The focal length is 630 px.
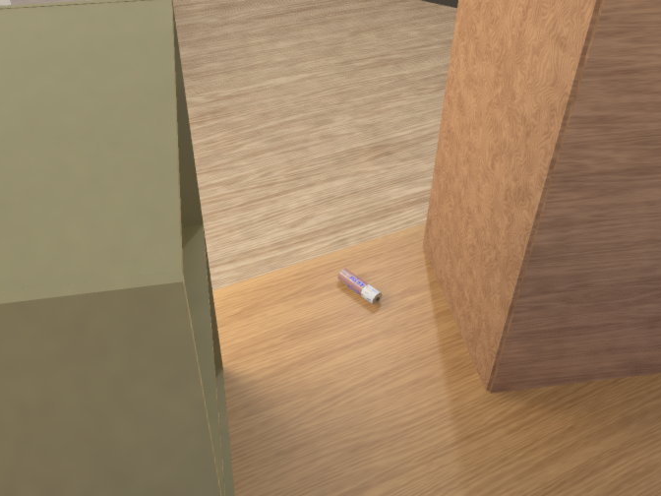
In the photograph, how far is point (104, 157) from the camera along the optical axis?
29.2cm

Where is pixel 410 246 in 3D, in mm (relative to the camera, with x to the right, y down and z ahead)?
(116, -2, 919)

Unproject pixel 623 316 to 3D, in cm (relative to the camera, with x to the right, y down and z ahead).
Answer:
(30.6, 7.1, 66.9)

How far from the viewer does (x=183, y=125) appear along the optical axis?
52.8 cm

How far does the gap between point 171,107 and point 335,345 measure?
487mm

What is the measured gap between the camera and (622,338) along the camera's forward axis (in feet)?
2.272

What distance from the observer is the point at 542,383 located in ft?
2.371

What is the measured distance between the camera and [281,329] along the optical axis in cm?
78.8

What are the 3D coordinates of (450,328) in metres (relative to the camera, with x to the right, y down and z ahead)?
(0.151, 0.100, 0.796)

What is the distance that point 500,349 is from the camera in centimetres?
67.7

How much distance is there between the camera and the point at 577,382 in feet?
2.404

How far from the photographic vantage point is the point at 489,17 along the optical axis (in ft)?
2.038

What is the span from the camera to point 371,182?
2.161 m

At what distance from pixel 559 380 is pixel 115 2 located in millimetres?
595
